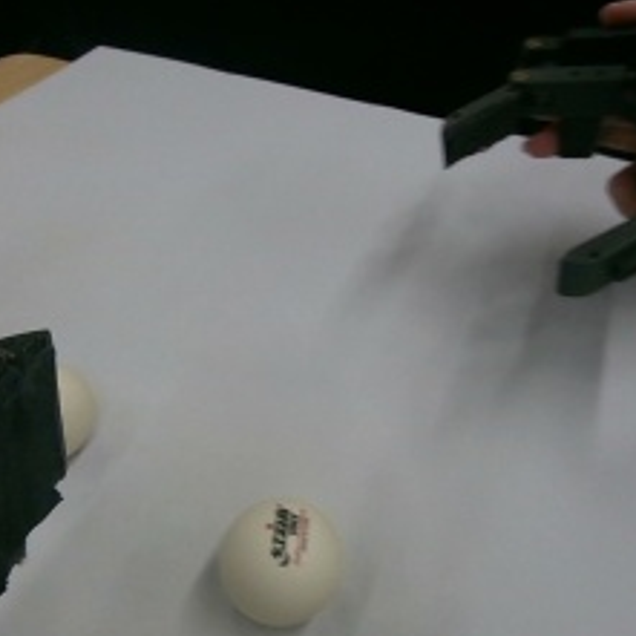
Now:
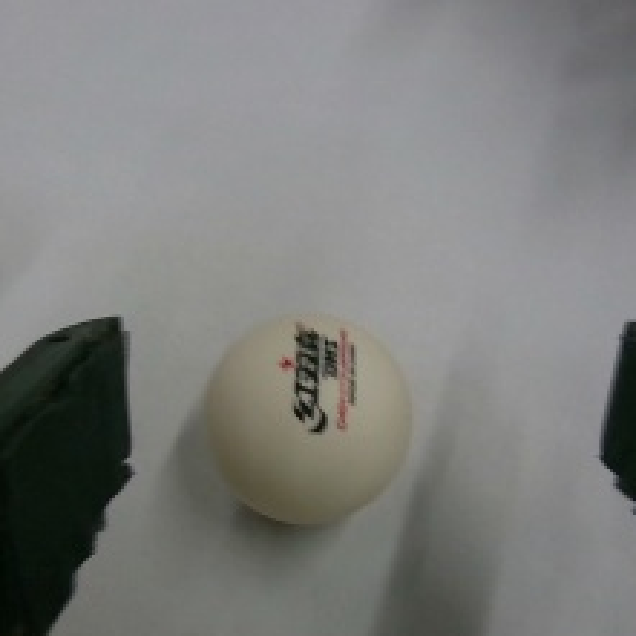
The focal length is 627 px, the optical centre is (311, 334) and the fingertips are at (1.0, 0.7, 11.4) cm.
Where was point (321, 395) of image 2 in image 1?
[287, 545]
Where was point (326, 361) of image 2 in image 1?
[291, 526]
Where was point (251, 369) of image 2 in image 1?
[249, 528]
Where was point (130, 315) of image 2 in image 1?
[177, 490]
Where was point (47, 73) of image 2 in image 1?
[142, 321]
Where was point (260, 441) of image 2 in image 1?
[249, 569]
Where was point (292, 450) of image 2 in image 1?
[267, 575]
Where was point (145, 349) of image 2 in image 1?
[185, 513]
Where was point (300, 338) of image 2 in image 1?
[278, 512]
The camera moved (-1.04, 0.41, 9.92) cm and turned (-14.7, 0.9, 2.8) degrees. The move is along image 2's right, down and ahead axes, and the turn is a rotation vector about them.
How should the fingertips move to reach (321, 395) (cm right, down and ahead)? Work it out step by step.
Match in image 1: (287, 545)
Lens distortion: small
Without the rotation = (287, 545) rotated by (14.7, -0.9, -2.8) degrees = (285, 378)
Parallax in x = 285 - 321 = -36 px
Pixels from centre = 285 - 311 = -26 px
Depth = (focal length * move right - pixels from centre * move ahead) / parallax = (627 * (-1.04) - (-26) * 9.92) / (-36) = (-652.08 - (-257.92)) / (-36) = -394.16 / (-36) = 10.9 cm
Right of the camera = (x - centre x) * depth / focal length = (321 - 311) * 10.9 / 627 = 0.2 cm
Down from the camera = (y - centre y) * depth / focal length = (395 - 334) * 10.9 / 627 = 1.1 cm
From the fingertips = (right, down, depth) - fingertips = (0.2, 1.1, 10.9) - (1.0, 0.7, 11.4) = (-0.8, 0.4, -0.5) cm
Is that point where the fingertips would close? yes
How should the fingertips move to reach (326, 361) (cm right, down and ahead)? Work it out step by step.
Match in image 1: (291, 526)
Lens distortion: small
Without the rotation = (291, 526) rotated by (14.7, -0.9, -2.8) degrees = (287, 361)
Parallax in x = 287 - 326 = -39 px
Pixels from centre = 287 - 311 = -24 px
Depth = (focal length * move right - pixels from centre * move ahead) / parallax = (627 * (-1.04) - (-24) * 9.92) / (-39) = (-652.08 - (-238.08)) / (-39) = -414 / (-39) = 10.6 cm
Right of the camera = (x - centre x) * depth / focal length = (326 - 311) * 10.6 / 627 = 0.3 cm
Down from the camera = (y - centre y) * depth / focal length = (361 - 334) * 10.6 / 627 = 0.5 cm
From the fingertips = (right, down, depth) - fingertips = (0.3, 0.5, 10.6) - (1.0, 0.7, 11.4) = (-0.7, -0.2, -0.8) cm
Is that point where the fingertips would close? yes
